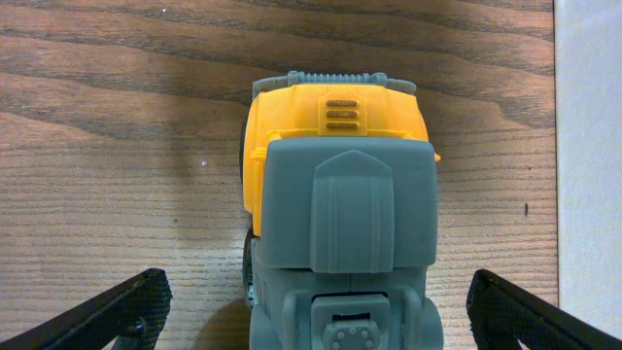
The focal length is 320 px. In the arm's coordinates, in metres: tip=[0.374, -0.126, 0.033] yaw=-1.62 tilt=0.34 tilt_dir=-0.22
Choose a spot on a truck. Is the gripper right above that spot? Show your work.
Truck: pixel (340, 158)
Spot straight below the gripper: (310, 287)
Gap right in the picture ≈ 0.005 m
Gap up in the picture ≈ 0.040 m
Picture right, in the arm's axes = (cos(yaw), sin(yaw)) = (cos(-1.62), sin(-1.62)) = (-0.049, -0.999)
Picture up, in the arm's axes = (-sin(yaw), cos(yaw)) = (0.999, -0.049)
Move = gap right × picture right + gap up × picture up = 0.005 × (-0.049, -0.999) + 0.040 × (0.999, -0.049) = (0.040, -0.007) m
Goal = tip + move = (0.374, -0.126) + (0.040, -0.007) = (0.414, -0.133) m
Length of the move = √(0.040² + (-0.007)²) = 0.041 m
Lined up (within 0.02 m)? 0.041 ≥ 0.02, so no
